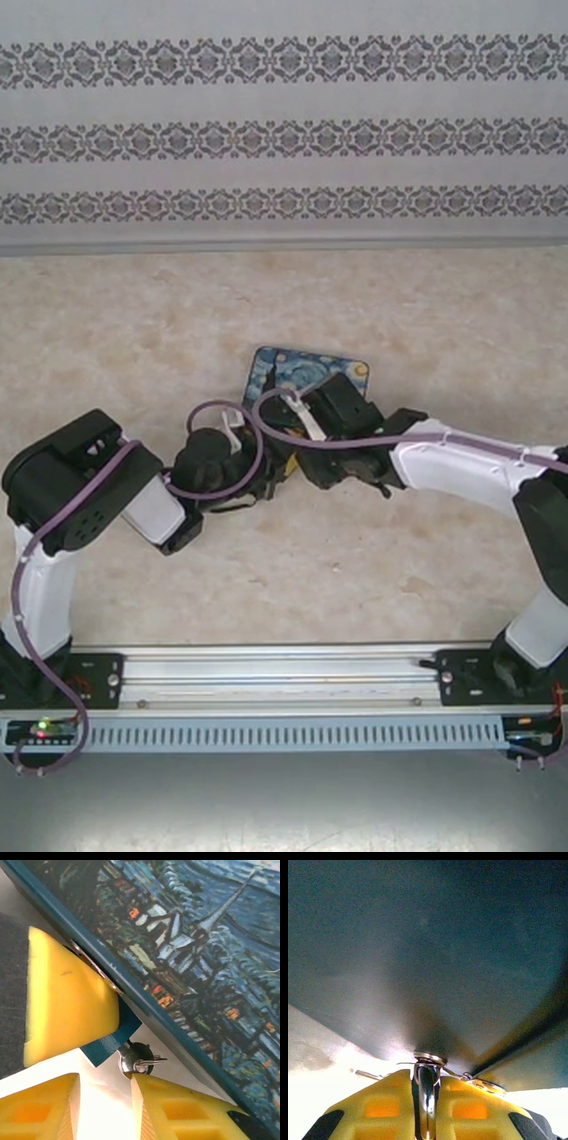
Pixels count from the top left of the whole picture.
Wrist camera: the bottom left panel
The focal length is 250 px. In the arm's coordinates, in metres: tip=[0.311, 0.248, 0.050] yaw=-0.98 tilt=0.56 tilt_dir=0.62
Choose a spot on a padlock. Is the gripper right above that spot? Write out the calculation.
Padlock: pixel (134, 1059)
Where the gripper would land: (108, 1064)
Error right in the picture ~ 0.013 m
Error up in the picture ~ 0.005 m
Picture right, in the arm's axes = (cos(yaw), sin(yaw)) = (cos(-0.98), sin(-0.98)) = (0.557, -0.830)
Picture up, in the arm's axes = (-sin(yaw), cos(yaw)) = (0.830, 0.557)
Move = error right * picture right + error up * picture up = 0.013 * (0.557, -0.830) + 0.005 * (0.830, 0.557) = (0.011, -0.008) m
New position = tip + move = (0.311, 0.248) + (0.011, -0.008) = (0.322, 0.240) m
Length of the move = sqrt(0.011**2 + (-0.008)**2) = 0.014 m
Lined up (within 0.02 m)? 0.014 < 0.02, so yes
